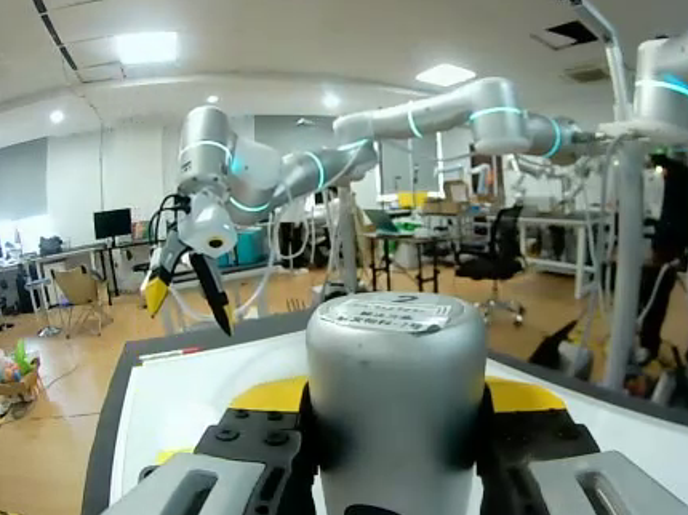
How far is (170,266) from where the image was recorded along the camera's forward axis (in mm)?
421

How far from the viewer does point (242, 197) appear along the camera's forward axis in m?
0.603

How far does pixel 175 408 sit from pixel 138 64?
3.656m

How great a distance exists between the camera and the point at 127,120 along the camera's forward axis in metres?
4.015

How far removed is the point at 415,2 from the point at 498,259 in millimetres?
2212

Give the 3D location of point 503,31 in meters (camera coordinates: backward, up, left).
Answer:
(-2.468, 2.200, -1.453)

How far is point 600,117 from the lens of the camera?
3356 millimetres

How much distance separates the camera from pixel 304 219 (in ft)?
15.167

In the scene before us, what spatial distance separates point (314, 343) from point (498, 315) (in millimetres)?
2788

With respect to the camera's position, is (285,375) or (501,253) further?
(501,253)

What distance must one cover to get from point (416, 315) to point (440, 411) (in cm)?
2.5

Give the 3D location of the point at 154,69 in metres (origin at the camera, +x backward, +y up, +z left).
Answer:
(-2.870, 1.951, 2.185)

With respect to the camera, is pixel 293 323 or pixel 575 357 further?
pixel 575 357

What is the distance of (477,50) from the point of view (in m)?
2.996

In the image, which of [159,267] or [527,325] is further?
[527,325]

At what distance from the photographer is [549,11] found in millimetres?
1943

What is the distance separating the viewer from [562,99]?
385.3 cm

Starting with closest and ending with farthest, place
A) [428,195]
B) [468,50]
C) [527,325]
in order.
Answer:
[527,325]
[468,50]
[428,195]

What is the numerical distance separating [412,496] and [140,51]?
3581mm

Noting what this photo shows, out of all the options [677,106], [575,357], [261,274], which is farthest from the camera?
[261,274]

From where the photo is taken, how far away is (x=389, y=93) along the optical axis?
14.423ft

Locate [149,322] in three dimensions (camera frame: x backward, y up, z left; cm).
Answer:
(-312.0, -69.8, 207.7)

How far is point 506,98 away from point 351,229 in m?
1.918
